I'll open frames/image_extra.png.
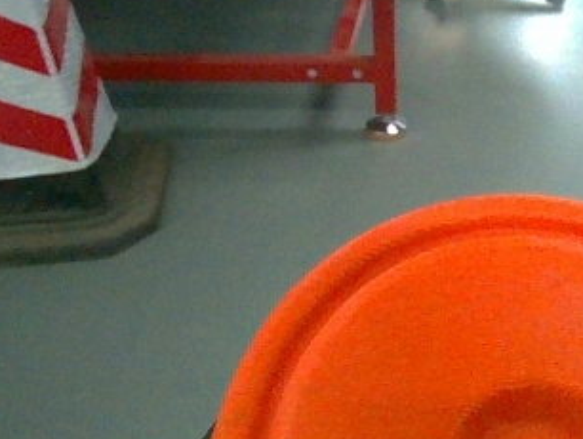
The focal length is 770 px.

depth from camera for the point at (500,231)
0.07 metres.
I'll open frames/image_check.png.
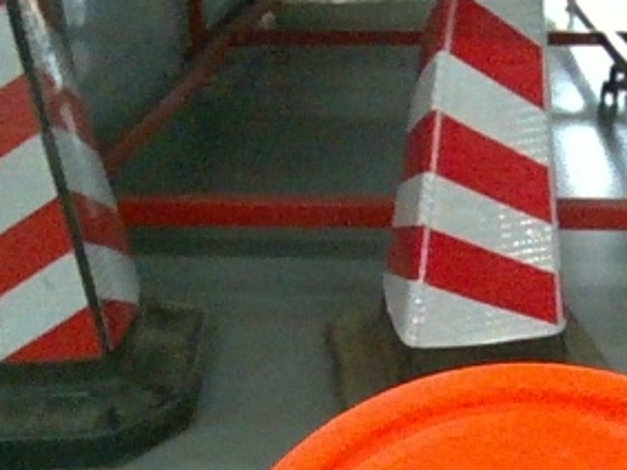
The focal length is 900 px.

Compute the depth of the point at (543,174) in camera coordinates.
1.04 metres.
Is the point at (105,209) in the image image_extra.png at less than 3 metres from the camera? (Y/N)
Y.
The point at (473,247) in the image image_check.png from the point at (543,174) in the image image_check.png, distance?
0.12 metres.
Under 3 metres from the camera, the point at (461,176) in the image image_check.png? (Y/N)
Y.
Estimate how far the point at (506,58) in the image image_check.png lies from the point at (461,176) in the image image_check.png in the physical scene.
0.14 metres.
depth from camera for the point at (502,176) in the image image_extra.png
1.30 metres.
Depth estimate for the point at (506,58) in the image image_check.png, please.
1.01 metres.
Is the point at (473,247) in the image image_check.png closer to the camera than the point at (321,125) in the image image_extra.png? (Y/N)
Y.
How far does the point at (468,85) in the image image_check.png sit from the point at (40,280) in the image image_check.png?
0.54 metres.
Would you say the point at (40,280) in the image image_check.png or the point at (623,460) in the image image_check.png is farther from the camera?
The point at (40,280) in the image image_check.png.
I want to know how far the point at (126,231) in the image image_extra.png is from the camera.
1.20 metres.
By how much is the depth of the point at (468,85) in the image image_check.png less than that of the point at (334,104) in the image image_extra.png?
0.60 metres.
